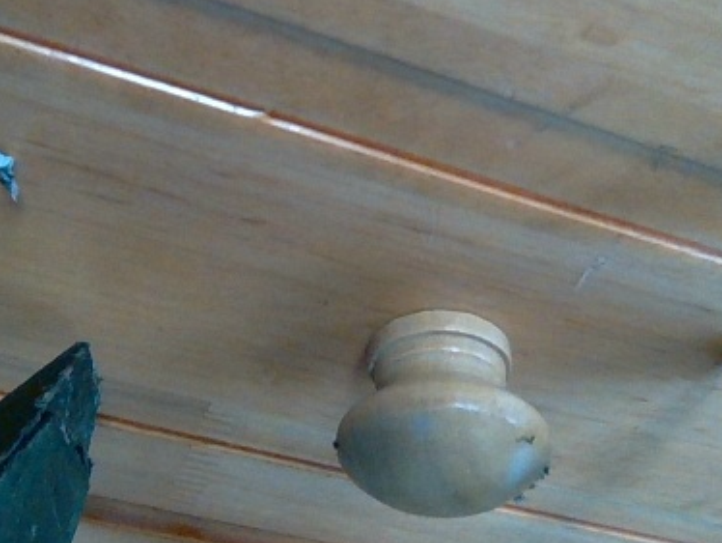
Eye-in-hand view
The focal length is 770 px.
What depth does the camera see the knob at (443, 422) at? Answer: Around 8.6 centimetres.
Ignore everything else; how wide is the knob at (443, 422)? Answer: Around 2.3 centimetres.
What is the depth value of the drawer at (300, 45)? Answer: Around 7.1 centimetres.
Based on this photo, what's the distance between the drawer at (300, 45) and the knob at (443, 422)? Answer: Around 4.5 centimetres.
